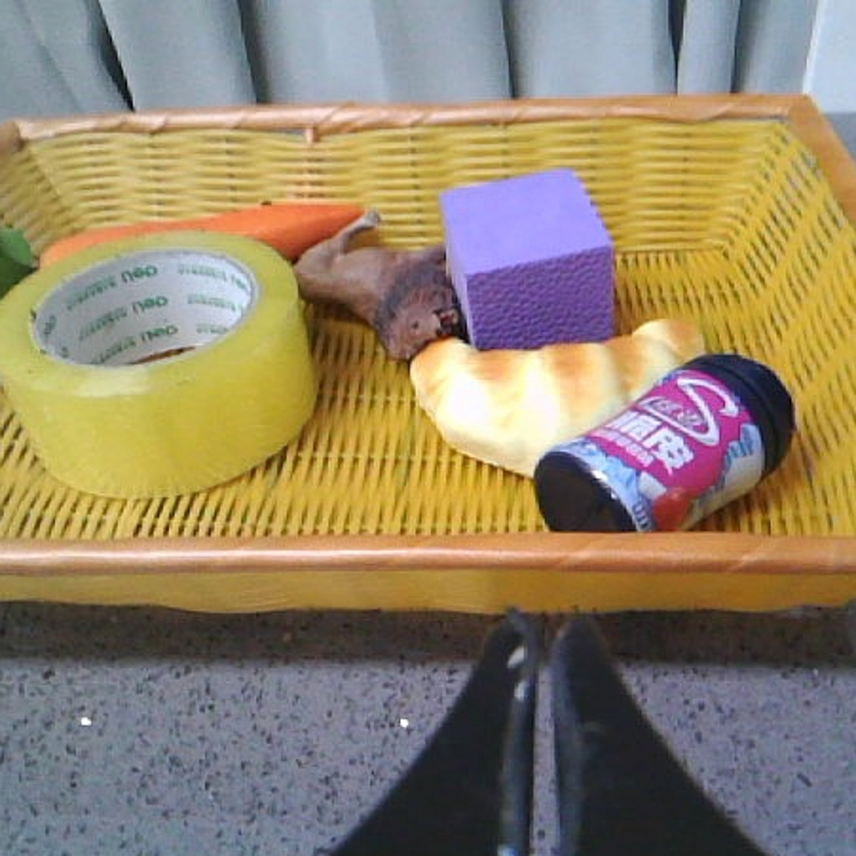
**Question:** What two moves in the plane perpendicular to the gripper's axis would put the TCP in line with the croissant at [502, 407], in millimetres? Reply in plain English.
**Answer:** It's 10 mm left and 35 mm down in the gripper's frame.

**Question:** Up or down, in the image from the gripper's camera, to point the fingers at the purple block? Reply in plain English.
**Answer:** I'd say up.

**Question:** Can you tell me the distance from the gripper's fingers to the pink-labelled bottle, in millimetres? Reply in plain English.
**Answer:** 186 mm from the fingertips.

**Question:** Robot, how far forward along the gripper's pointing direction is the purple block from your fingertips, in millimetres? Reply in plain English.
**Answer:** Approximately 268 mm.

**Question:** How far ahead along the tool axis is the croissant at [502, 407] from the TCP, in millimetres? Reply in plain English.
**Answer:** 213 mm in the pointing direction.

